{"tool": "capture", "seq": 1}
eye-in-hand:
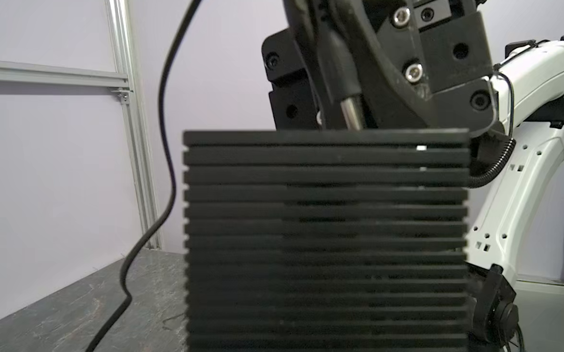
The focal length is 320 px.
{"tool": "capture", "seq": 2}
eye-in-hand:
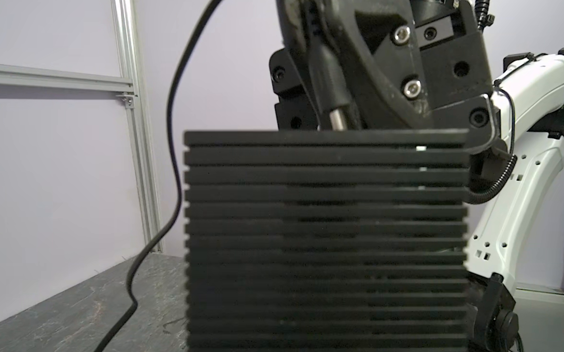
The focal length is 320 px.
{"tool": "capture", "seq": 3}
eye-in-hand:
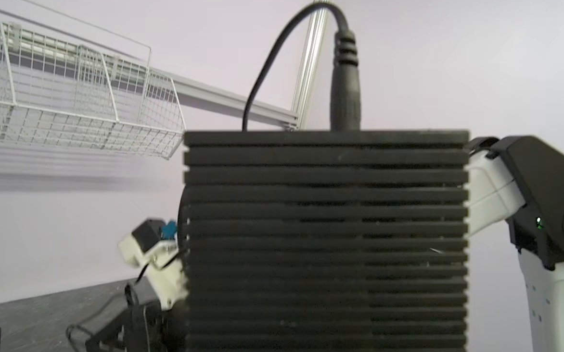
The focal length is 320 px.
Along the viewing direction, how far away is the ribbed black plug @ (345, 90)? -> The depth is 83 mm.
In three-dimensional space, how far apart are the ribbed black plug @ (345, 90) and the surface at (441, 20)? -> Estimated: 822 mm.
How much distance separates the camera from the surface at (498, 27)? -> Approximately 673 mm.
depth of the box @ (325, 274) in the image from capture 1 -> The camera is 65 mm from the box @ (325, 274) in the image from capture 1.
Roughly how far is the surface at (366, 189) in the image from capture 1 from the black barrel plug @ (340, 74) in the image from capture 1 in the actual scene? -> 33 mm
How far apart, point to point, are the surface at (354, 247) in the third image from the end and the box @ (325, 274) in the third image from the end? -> Somewhere around 8 mm.
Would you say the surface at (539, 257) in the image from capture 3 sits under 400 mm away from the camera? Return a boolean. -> true
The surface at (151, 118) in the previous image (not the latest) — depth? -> The depth is 906 mm.
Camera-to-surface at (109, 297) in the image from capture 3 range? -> Maybe 625 mm.
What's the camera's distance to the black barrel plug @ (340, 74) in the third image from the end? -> The depth is 84 mm.
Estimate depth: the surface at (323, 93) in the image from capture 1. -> About 88 mm.
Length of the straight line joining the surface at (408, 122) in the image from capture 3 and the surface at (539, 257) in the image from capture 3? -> Approximately 553 mm.
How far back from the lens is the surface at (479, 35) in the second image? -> Estimated at 139 mm.
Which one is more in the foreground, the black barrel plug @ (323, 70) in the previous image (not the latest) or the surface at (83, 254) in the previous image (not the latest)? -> That's the black barrel plug @ (323, 70) in the previous image (not the latest).
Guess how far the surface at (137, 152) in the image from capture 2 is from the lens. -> The depth is 906 mm.
